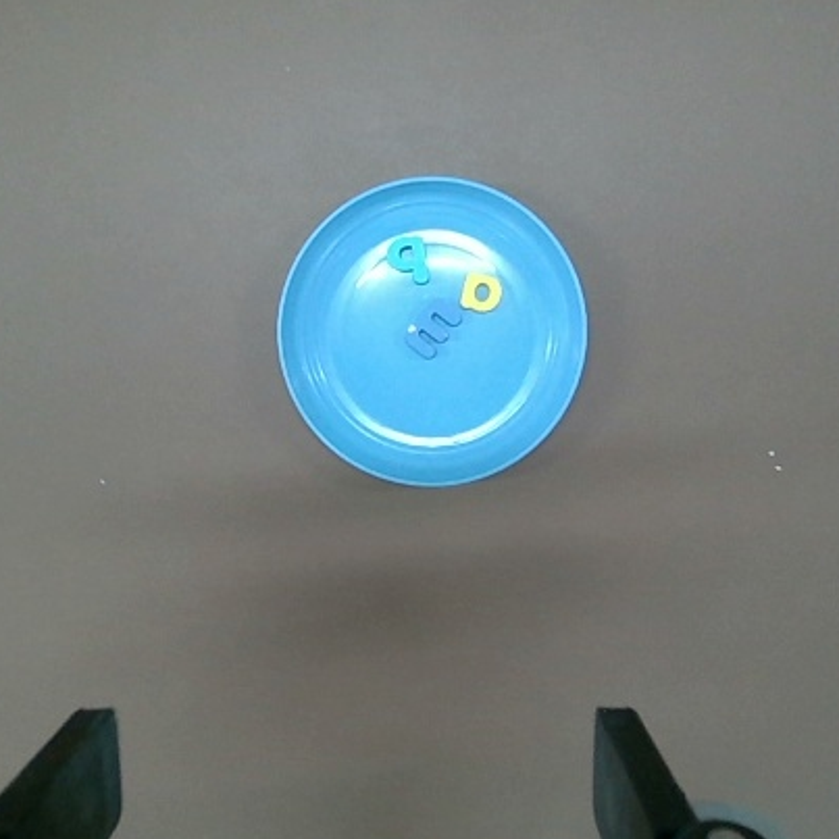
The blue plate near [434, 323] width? Roughly 19.6 cm.
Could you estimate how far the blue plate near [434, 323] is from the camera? Roughly 53.1 cm.
